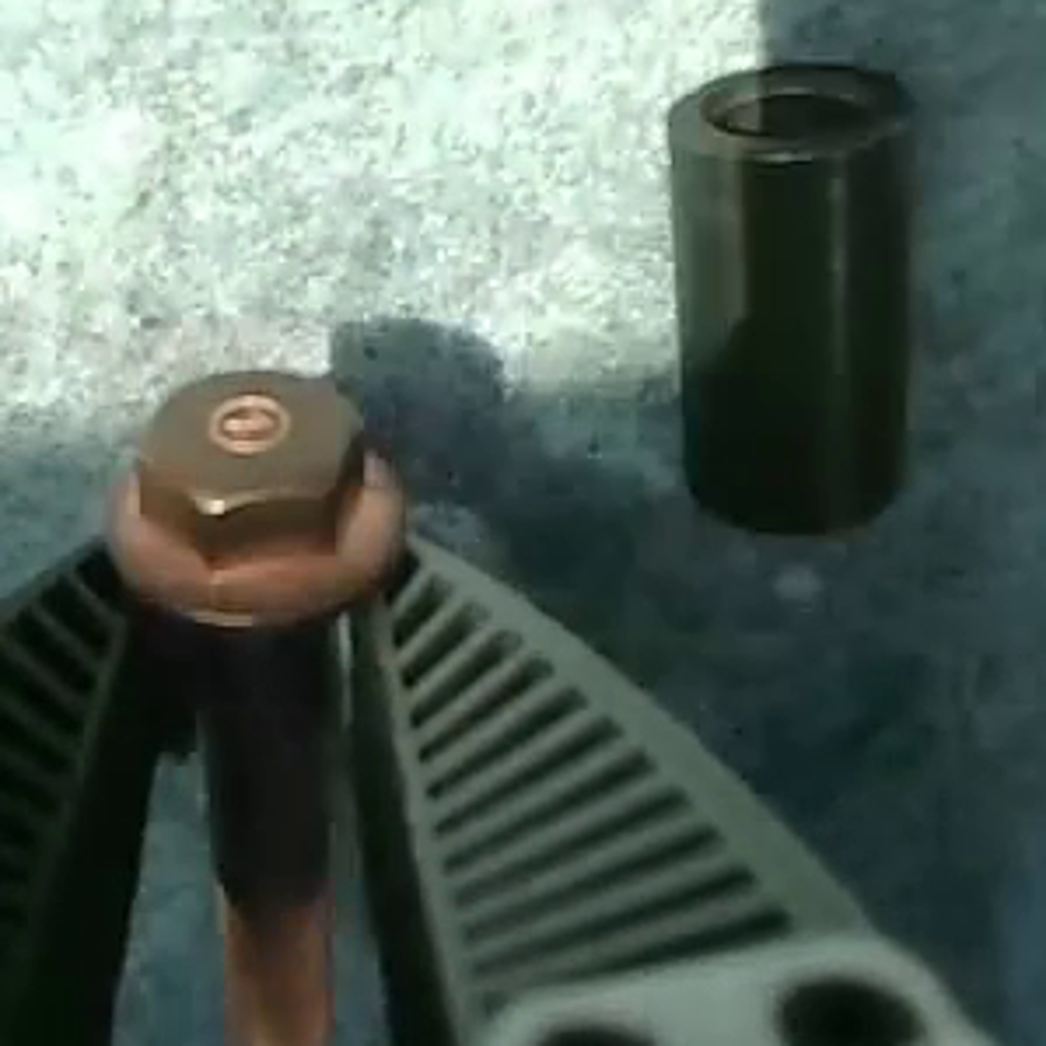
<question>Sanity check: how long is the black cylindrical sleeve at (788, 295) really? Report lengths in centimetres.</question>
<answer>roughly 3.6 centimetres</answer>
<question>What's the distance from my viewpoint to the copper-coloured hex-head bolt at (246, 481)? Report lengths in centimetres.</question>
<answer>roughly 11.2 centimetres</answer>
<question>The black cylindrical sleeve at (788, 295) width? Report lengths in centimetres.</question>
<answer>roughly 1.7 centimetres</answer>
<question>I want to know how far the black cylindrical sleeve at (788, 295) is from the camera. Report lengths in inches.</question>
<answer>roughly 4.4 inches</answer>
